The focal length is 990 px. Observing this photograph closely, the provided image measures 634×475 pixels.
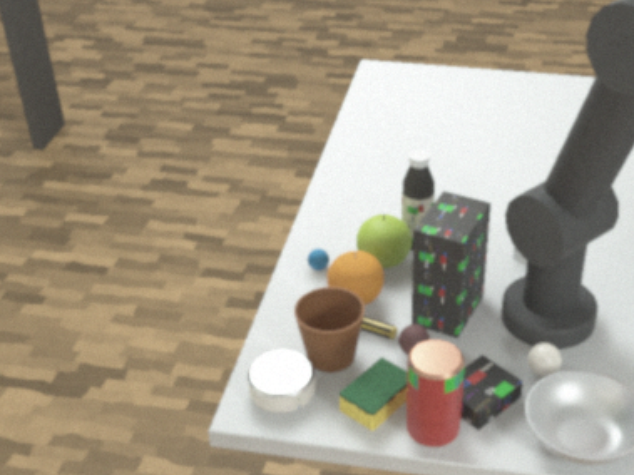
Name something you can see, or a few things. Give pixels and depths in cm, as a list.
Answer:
- box [449, 263]: 127.7 cm
- bottle [417, 189]: 144.2 cm
- bowl [586, 417]: 121.4 cm
- can [434, 393]: 113.3 cm

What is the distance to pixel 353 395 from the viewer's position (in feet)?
4.01

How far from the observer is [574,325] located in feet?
4.28

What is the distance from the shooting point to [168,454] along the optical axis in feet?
7.28

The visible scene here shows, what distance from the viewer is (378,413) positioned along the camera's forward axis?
1.21m

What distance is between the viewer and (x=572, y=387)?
122.8 cm

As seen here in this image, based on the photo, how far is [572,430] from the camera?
1197mm

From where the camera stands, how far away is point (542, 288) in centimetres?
129.4

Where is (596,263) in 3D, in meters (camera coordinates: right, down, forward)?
(0.419, 0.039, 1.465)

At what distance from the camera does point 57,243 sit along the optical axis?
9.428ft

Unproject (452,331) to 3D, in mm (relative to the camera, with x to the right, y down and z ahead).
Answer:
(185, 129, 1341)
